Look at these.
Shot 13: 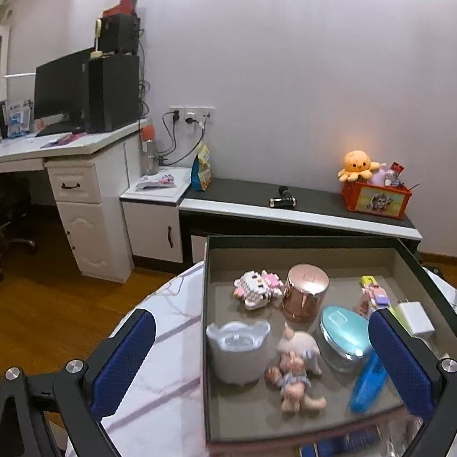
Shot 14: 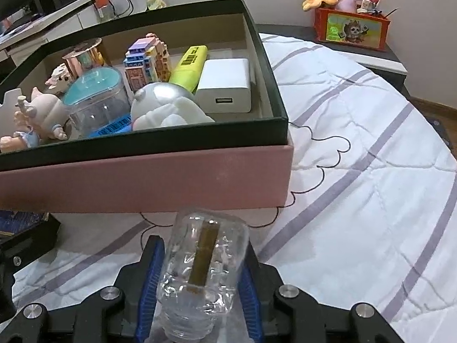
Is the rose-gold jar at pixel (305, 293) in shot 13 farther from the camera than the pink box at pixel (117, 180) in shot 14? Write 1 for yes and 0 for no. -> 1
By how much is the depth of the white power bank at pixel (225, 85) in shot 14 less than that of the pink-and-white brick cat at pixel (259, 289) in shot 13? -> 0.106 m
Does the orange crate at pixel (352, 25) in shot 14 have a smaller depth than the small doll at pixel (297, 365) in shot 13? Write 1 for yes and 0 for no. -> 0
